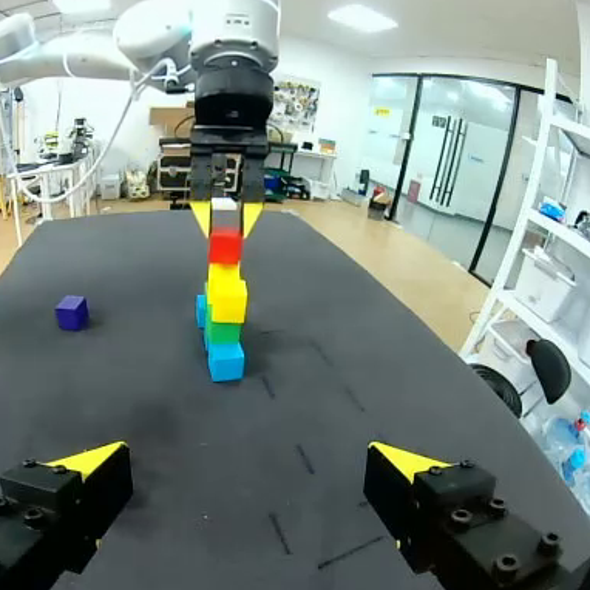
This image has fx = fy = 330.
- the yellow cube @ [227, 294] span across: 0.04m
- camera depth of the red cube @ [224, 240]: 0.30m
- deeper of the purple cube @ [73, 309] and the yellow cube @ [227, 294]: The purple cube
